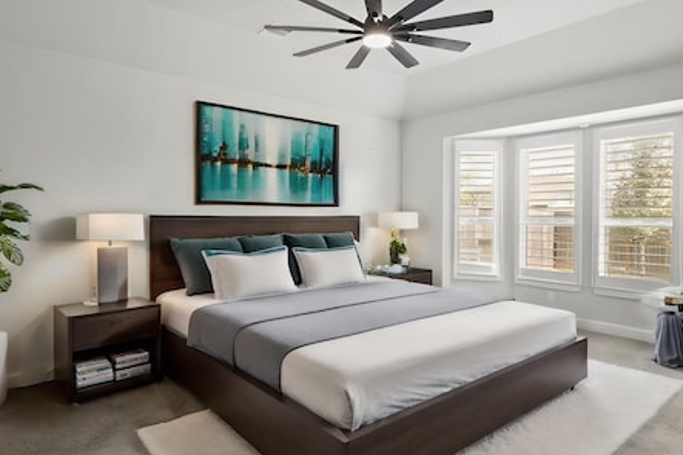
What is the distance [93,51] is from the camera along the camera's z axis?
12.2ft

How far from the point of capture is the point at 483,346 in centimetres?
255

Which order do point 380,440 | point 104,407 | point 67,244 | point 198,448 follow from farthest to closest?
1. point 67,244
2. point 104,407
3. point 198,448
4. point 380,440

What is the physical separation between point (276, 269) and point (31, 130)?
2.14 meters

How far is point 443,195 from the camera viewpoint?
18.8 feet

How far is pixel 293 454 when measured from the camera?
214 cm

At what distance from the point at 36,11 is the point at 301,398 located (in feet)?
10.8

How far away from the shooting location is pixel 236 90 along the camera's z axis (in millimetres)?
4542

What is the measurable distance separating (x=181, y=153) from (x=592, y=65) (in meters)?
3.94

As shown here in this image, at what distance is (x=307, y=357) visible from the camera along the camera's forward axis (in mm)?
2207

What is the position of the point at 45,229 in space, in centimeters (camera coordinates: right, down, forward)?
(-229, 1, 358)

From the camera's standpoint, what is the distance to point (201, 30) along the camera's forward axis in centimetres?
392

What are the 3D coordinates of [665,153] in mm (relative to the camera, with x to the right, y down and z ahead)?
(3249, -740, 4439)

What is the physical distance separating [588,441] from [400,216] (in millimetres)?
3405

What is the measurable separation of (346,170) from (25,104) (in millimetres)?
3187

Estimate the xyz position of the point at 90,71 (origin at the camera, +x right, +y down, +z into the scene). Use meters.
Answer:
(-2.05, -1.27, 3.76)

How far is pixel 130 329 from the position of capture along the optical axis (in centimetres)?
343

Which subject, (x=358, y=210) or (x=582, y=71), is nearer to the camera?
(x=582, y=71)

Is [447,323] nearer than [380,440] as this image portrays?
No

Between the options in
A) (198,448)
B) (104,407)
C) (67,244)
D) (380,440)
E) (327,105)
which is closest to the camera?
(380,440)

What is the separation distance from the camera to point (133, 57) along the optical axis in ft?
12.7

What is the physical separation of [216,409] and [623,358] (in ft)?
11.4
